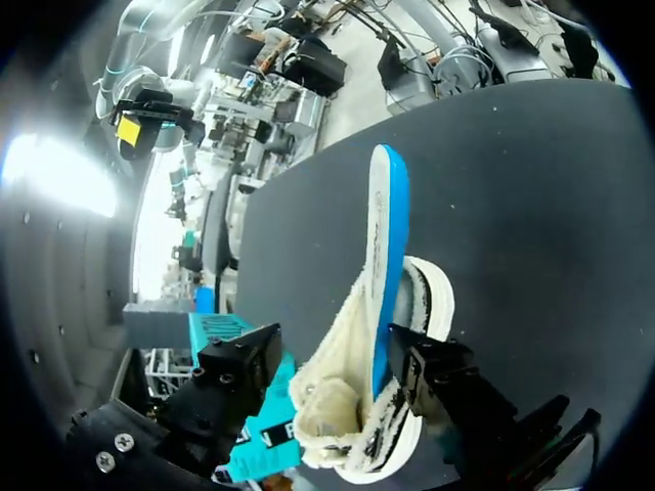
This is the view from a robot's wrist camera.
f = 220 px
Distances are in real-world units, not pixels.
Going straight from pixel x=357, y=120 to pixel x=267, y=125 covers 1123mm.
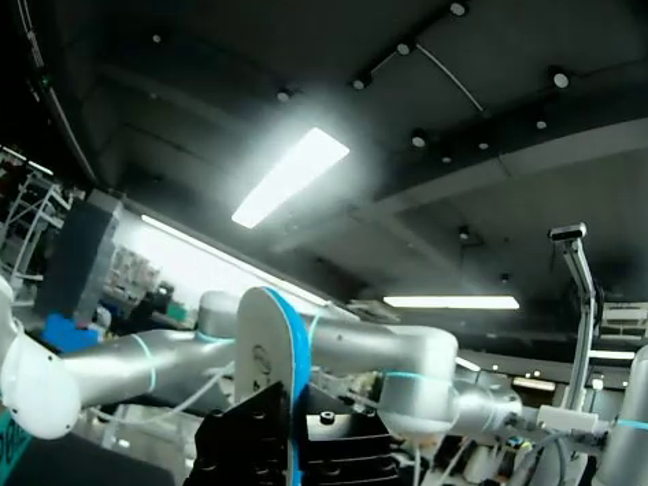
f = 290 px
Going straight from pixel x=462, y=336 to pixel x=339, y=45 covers 5169mm.
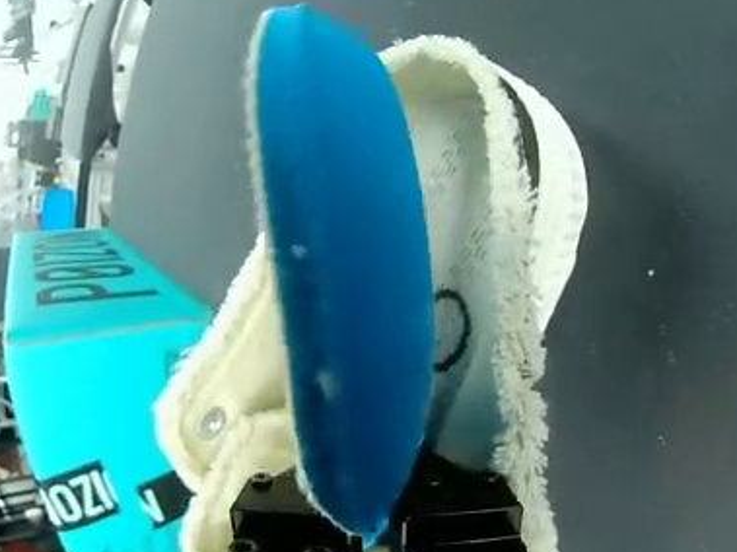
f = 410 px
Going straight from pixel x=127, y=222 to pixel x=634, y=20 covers 522mm.
